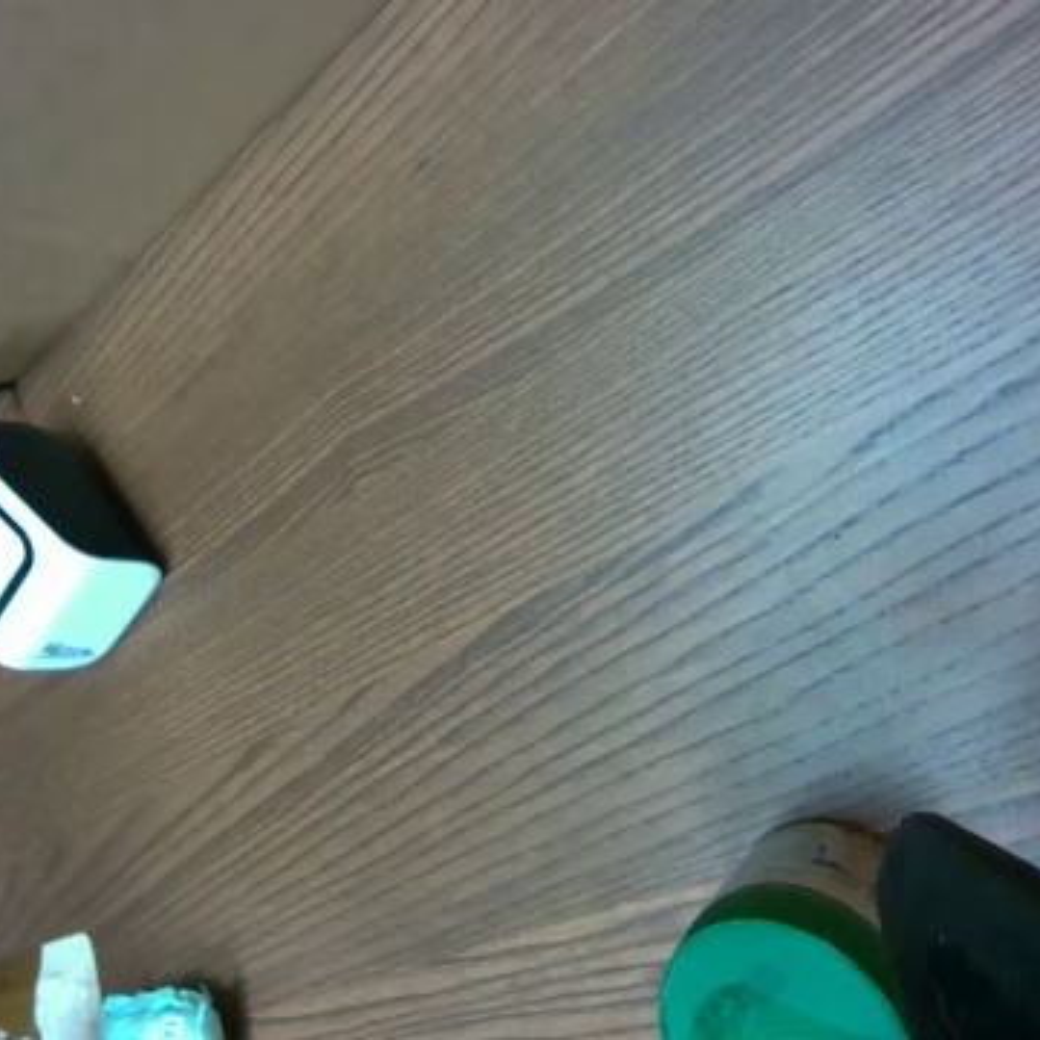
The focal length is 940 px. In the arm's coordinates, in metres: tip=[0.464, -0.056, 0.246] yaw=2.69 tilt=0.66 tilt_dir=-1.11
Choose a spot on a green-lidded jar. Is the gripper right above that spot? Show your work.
Green-lidded jar: pixel (778, 972)
Spot straight below the gripper: (838, 598)
Offset right in the image ≈ 0.000 m
Offset up in the image ≈ -0.089 m
Image right, in the arm's axes = (cos(yaw), sin(yaw)) = (cos(2.69), sin(2.69)) = (-0.900, 0.436)
Image up, in the arm's axes = (-sin(yaw), cos(yaw)) = (-0.436, -0.900)
Move = offset right × image right + offset up × image up = 0.000 × (-0.900, 0.436) + (-0.089) × (-0.436, -0.900) = (0.039, 0.080) m
New position = tip + move = (0.464, -0.056) + (0.039, 0.080) = (0.503, 0.024) m
Distance to move = √(0.039² + 0.080²) = 0.089 m
Lined up (within 0.02 m)? 0.089 ≥ 0.02, so no
